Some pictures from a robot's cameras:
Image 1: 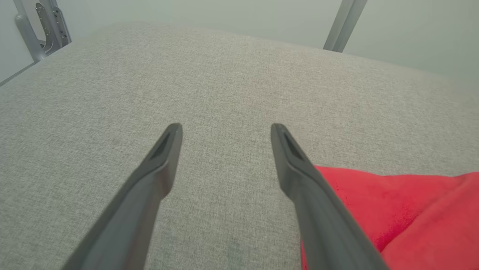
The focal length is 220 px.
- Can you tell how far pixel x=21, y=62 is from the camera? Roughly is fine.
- around 24 inches
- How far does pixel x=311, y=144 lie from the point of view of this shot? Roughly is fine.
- around 9 inches
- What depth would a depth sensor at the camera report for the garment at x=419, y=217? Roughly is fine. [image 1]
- around 7 inches
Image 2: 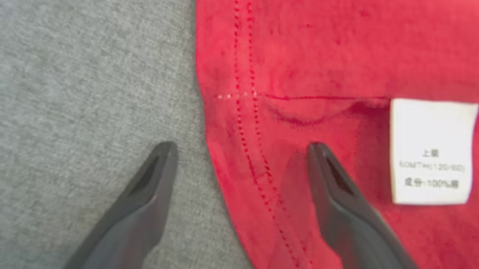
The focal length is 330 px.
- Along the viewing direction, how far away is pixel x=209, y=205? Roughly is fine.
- around 4 inches
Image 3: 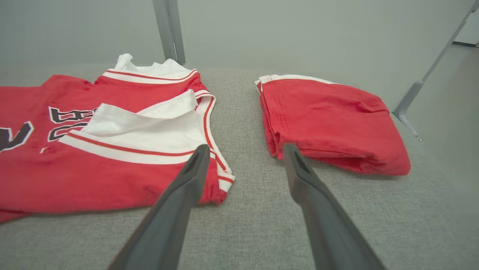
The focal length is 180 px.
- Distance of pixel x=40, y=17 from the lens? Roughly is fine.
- around 21 inches
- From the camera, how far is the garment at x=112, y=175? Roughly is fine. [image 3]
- around 6 inches
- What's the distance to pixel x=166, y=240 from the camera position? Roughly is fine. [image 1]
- around 6 inches
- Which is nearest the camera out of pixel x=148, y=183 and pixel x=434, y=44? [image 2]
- pixel x=148, y=183
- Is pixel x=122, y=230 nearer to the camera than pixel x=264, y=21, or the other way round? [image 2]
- pixel x=122, y=230
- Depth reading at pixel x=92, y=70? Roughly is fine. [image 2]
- around 4 inches
